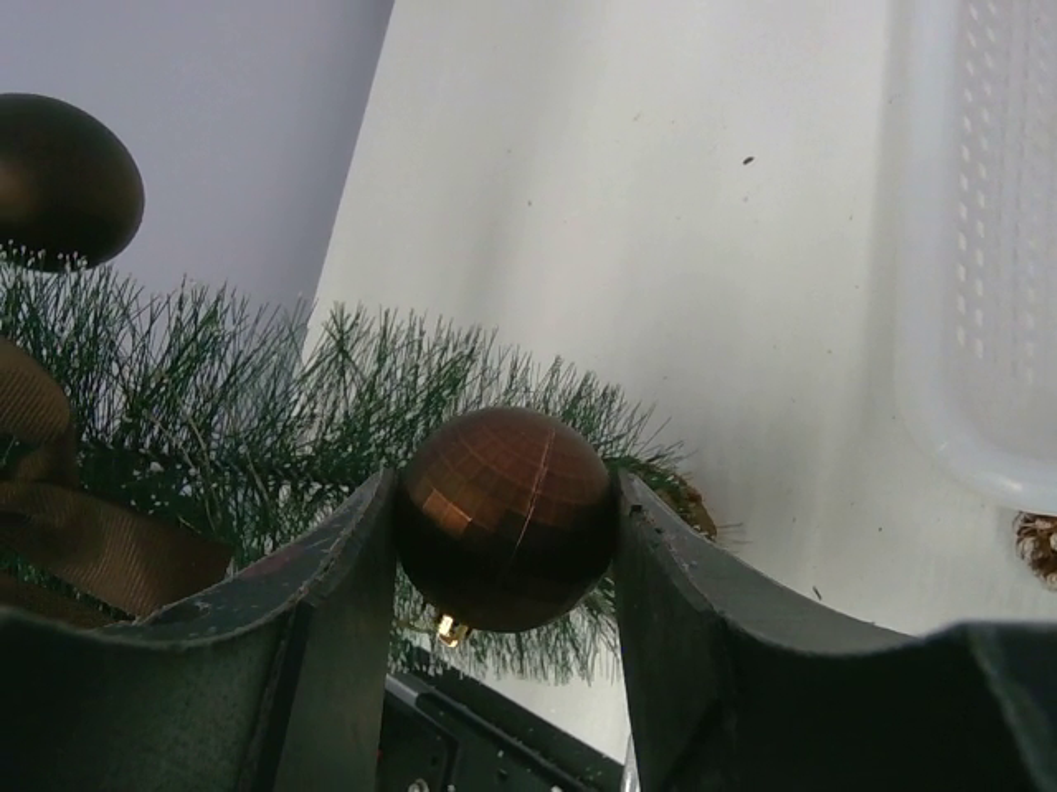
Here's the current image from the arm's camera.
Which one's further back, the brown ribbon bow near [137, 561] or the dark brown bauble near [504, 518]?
brown ribbon bow

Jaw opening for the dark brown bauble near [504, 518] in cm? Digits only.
4.4

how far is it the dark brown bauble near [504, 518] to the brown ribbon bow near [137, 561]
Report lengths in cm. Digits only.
9.2

